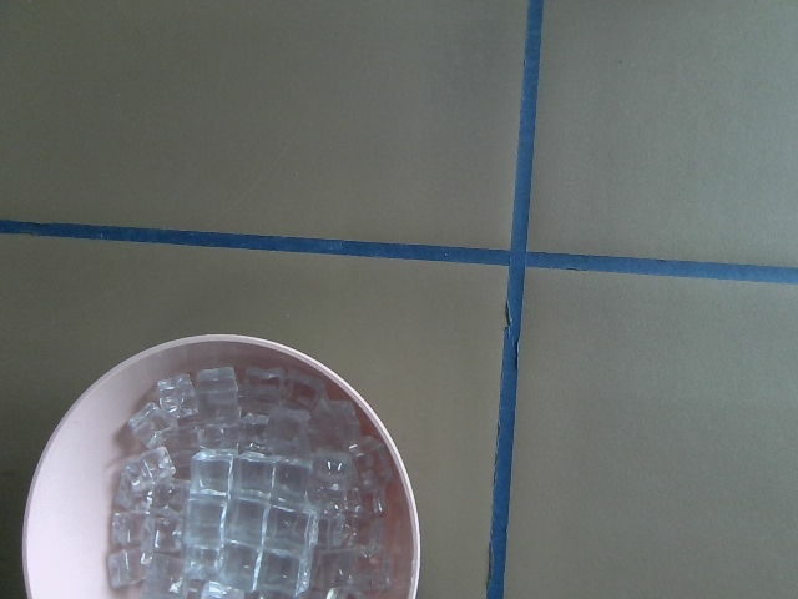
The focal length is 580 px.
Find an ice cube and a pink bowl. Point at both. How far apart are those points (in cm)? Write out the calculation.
Ice cube: at (126, 564), depth ≈ 33.4 cm
Pink bowl: at (67, 514), depth ≈ 31.6 cm
Difference across the image ≈ 4.3 cm
Depth difference = 33.4 - 31.6 = 1.8 cm
Total distance = √(difference across the image² + depth difference²) = √(4.3² + 1.8²) = 4.7 cm
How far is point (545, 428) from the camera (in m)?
0.36
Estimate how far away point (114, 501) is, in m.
0.34
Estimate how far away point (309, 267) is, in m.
0.39
